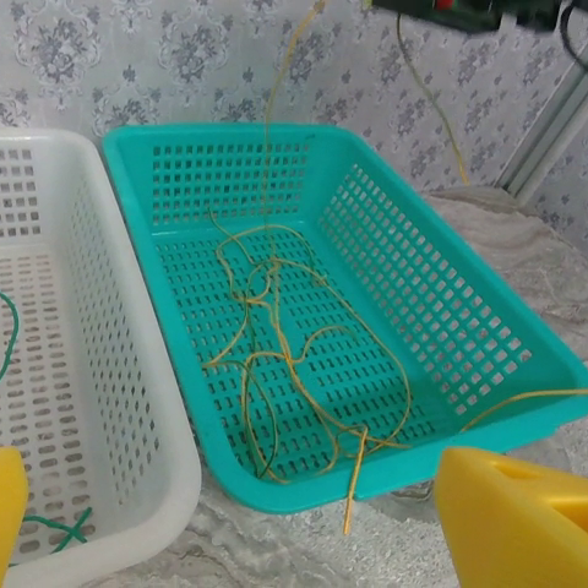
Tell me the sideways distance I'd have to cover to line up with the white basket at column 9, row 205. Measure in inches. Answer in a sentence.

Measured sideways from the fingers, the position of the white basket at column 9, row 205 is 7.6 in left.

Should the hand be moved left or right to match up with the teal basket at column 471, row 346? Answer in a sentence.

With respect to the fingers, the teal basket at column 471, row 346 is located on the right.

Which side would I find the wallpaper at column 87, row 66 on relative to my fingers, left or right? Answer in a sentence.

The wallpaper at column 87, row 66 is positioned to the gripper's left.

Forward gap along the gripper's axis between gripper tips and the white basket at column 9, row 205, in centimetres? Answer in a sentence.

Looking down the gripper's axis, the fingertips are behind the white basket at column 9, row 205 by 34.0 cm.

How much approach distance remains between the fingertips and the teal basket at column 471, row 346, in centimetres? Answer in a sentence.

Looking down the gripper's axis, the fingertips are behind the teal basket at column 471, row 346 by 25.5 cm.

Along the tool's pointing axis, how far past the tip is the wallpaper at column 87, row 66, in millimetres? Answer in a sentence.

The axial distance from the jaws to the wallpaper at column 87, row 66 is 373 mm.

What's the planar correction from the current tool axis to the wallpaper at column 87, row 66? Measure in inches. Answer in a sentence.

To line the gripper up with the wallpaper at column 87, row 66 in its own frame, it should move 4.7 in left and 2.8 in up.

